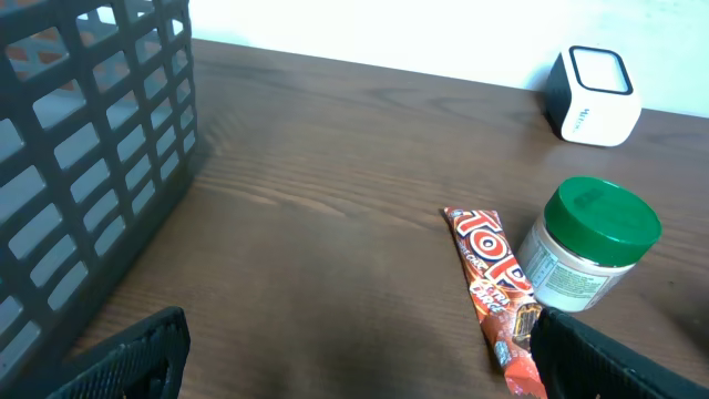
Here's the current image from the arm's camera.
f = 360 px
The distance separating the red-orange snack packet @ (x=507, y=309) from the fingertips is 187 millimeters.
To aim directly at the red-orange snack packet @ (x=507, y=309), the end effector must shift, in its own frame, down.
